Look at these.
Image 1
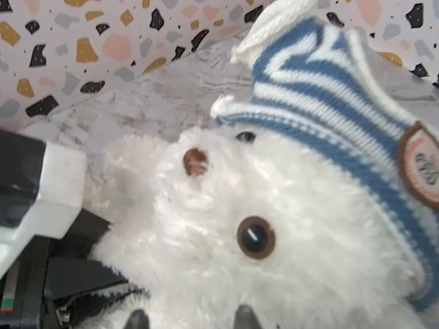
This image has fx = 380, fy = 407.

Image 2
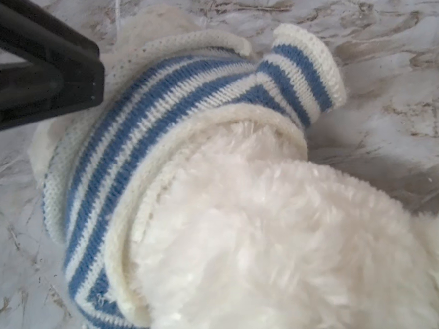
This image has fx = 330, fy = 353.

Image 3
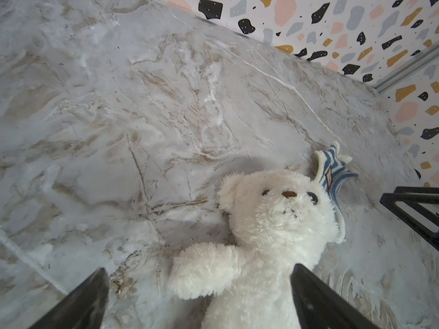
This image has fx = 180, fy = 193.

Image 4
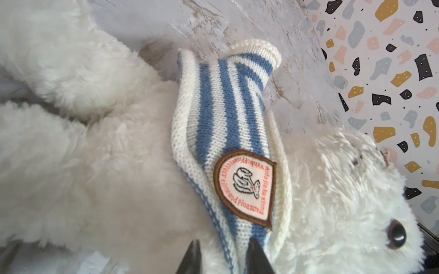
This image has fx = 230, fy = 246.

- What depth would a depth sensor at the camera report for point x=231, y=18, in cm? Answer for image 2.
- About 30.1cm.
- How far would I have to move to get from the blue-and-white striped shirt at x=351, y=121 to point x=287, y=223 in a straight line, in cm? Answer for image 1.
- Around 4.8cm, point to point.
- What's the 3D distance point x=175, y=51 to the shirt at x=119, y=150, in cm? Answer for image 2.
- 5.4cm or so.
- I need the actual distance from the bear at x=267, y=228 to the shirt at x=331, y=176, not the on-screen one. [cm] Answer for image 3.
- I get 26.2cm.
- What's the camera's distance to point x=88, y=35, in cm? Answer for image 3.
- About 26.7cm.
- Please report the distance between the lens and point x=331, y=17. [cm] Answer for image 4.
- Estimated at 61.1cm.
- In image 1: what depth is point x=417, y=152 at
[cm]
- I'd estimate 16.4cm.
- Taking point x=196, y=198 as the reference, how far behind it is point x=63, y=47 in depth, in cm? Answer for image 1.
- 48.0cm more distance.
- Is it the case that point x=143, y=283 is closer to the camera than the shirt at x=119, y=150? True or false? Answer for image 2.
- True
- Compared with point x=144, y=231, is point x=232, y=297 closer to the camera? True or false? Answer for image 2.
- True
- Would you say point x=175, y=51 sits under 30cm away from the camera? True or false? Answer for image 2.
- True
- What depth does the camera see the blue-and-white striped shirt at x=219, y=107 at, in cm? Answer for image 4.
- Maybe 13.7cm.
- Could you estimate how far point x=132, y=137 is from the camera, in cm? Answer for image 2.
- Maybe 14.4cm.
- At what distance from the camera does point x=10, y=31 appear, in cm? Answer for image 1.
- I'd estimate 58.2cm.
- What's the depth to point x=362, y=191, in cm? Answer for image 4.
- Maybe 12.4cm.
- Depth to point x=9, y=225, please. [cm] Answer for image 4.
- Roughly 11.7cm.
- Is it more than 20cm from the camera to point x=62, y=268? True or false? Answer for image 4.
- False
